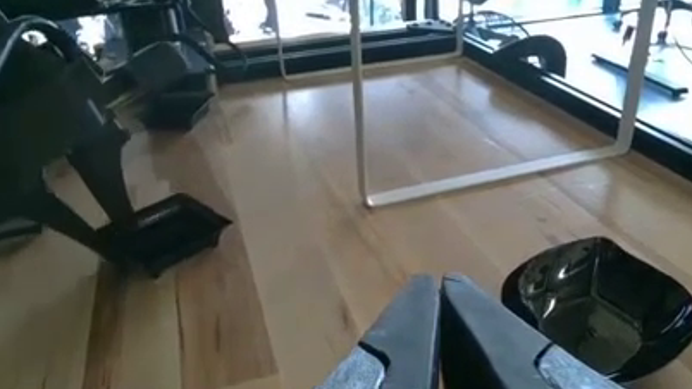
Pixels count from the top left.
Q1. In the actual world, the spot at (558, 210) is how far from the wavy round plate at (598, 303)?
A1. 4.1 inches.

Q2. dist the spot at (255, 300) to the spot at (31, 307)?
A2. 4.9 inches.

Q3. What's the 3D distance the spot at (52, 147) to the spot at (379, 160)?
A3. 9.7 inches.

